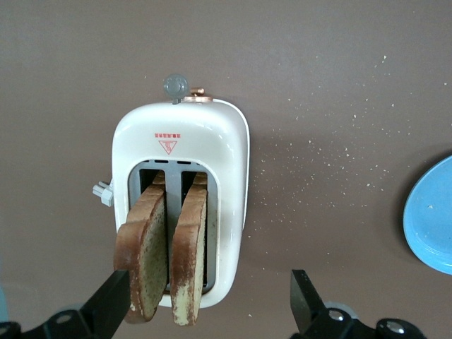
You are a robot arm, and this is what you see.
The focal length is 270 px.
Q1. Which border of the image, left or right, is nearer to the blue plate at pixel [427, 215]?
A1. Right

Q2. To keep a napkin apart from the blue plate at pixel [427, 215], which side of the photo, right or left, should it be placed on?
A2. Left

